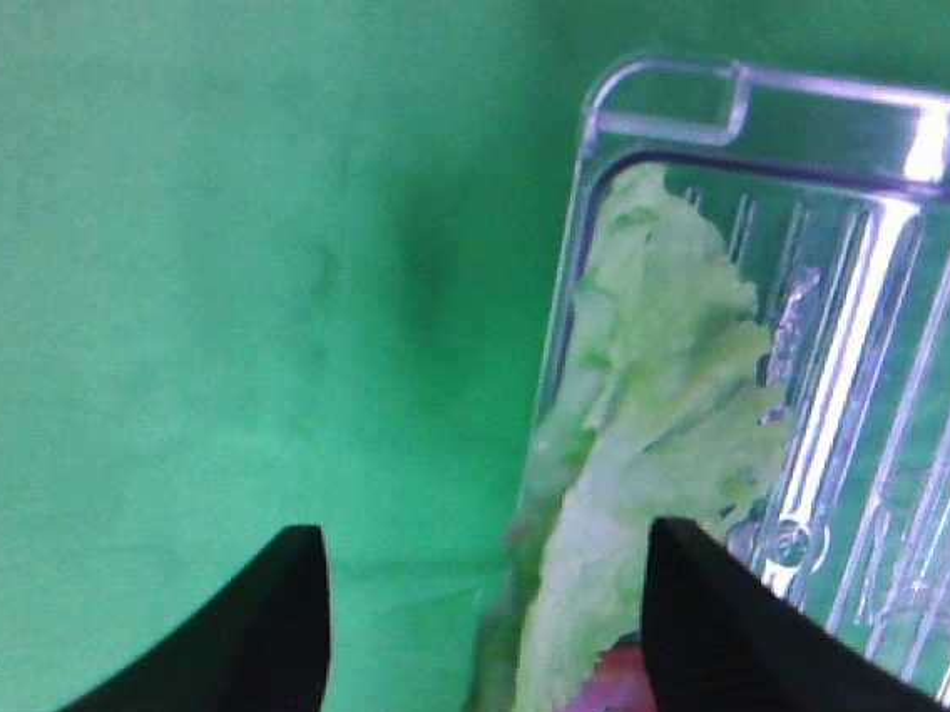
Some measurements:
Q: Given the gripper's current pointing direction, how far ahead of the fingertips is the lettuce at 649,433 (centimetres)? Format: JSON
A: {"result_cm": 5.0}
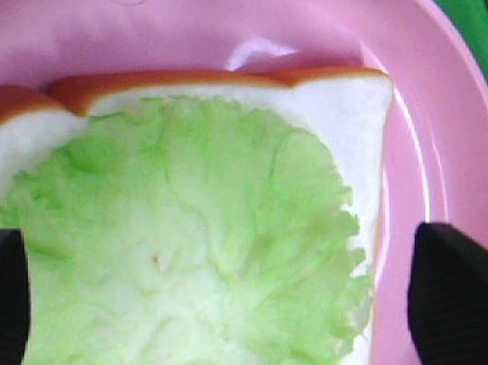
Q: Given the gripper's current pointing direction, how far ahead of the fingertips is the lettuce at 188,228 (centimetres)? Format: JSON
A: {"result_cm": 4.7}
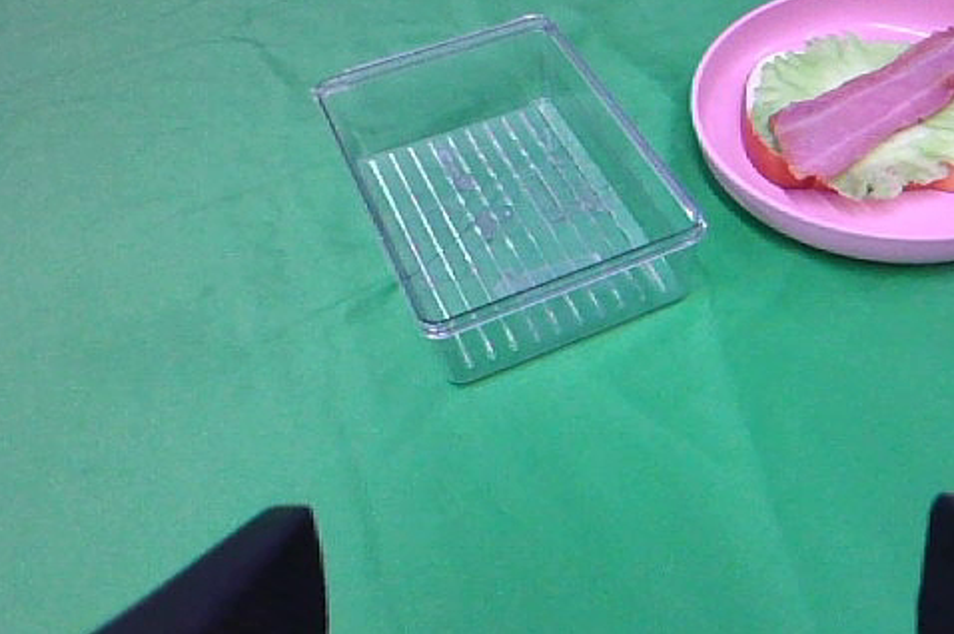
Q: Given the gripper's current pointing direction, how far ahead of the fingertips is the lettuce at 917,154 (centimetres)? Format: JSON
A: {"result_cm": 38.4}
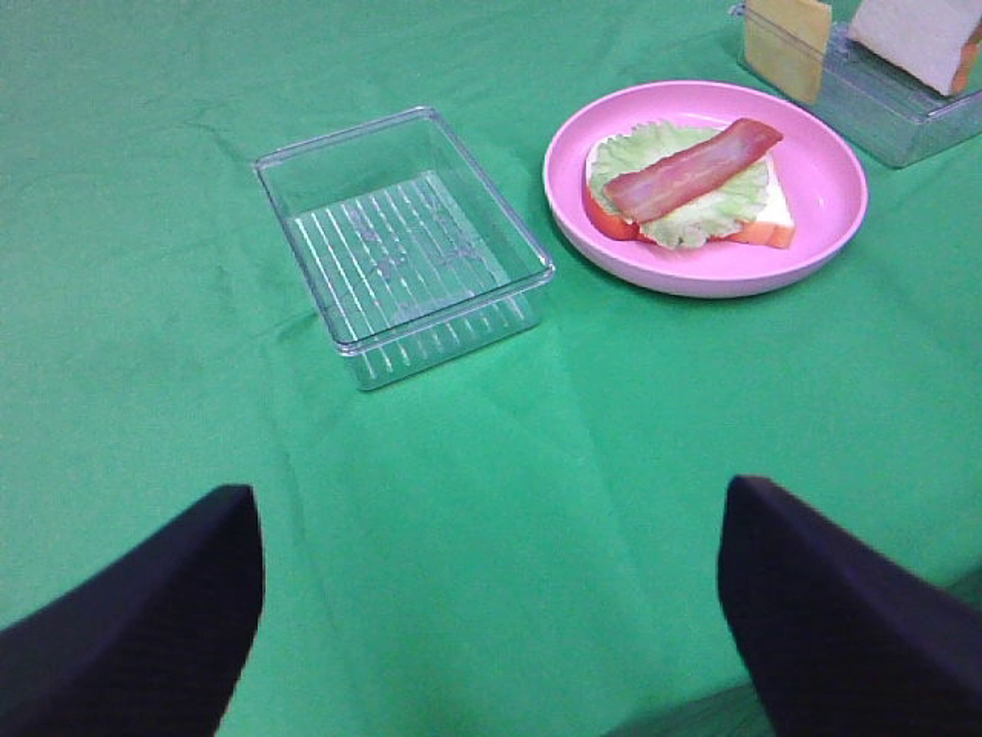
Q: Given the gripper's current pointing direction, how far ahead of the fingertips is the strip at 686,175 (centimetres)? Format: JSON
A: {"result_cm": 40.7}
